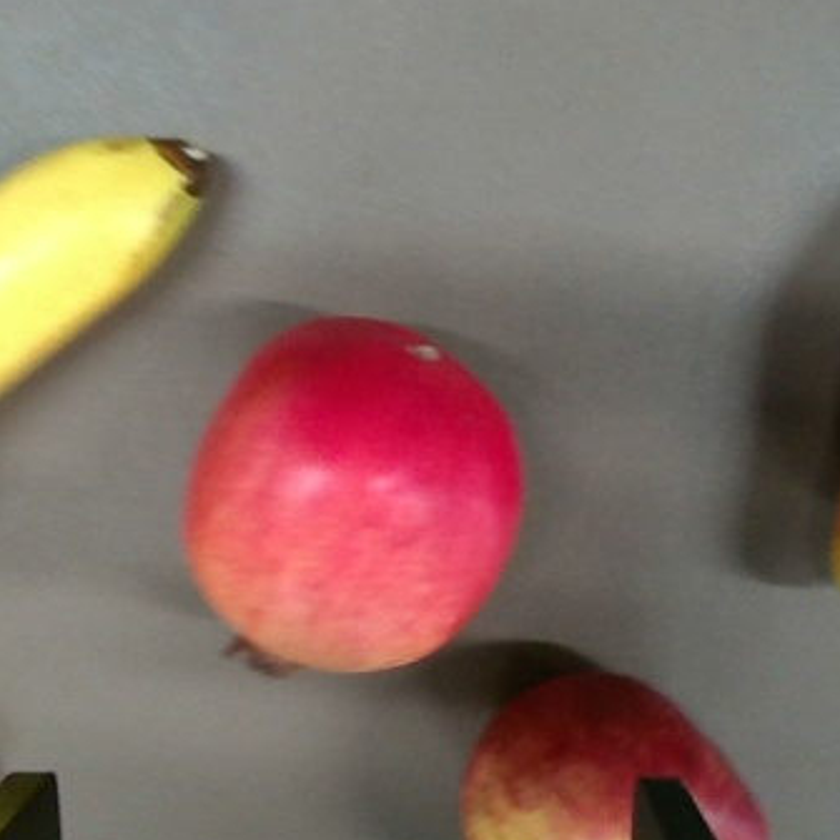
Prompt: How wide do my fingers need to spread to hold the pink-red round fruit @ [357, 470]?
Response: approx. 7.0 centimeters

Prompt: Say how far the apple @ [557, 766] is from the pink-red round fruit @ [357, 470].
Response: approx. 9.4 centimeters

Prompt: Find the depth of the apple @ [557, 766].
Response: approx. 23.1 centimeters

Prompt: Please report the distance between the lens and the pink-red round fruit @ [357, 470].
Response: approx. 18.9 centimeters

